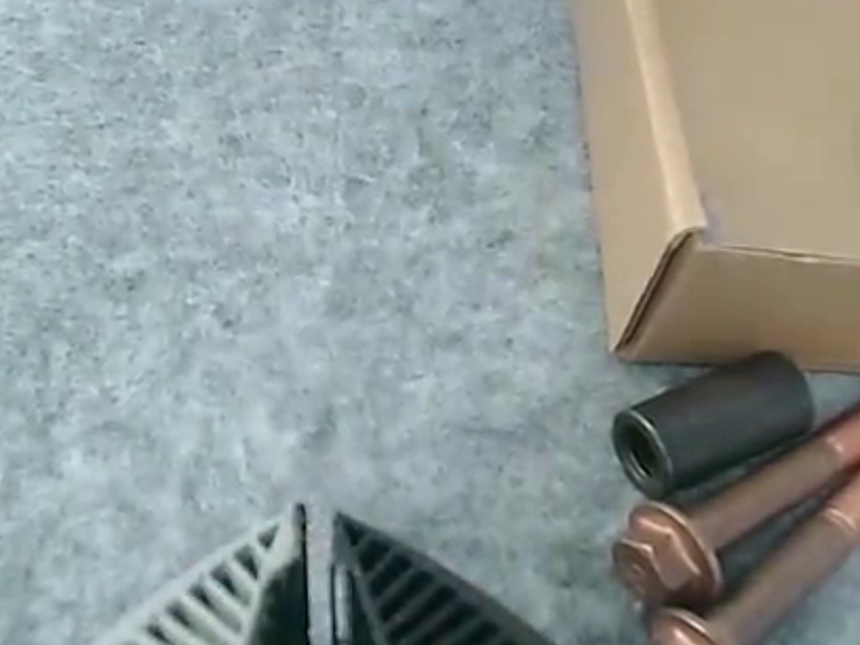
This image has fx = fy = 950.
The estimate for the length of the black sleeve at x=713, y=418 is 3.9 centimetres.
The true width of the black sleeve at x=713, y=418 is 1.8 centimetres.
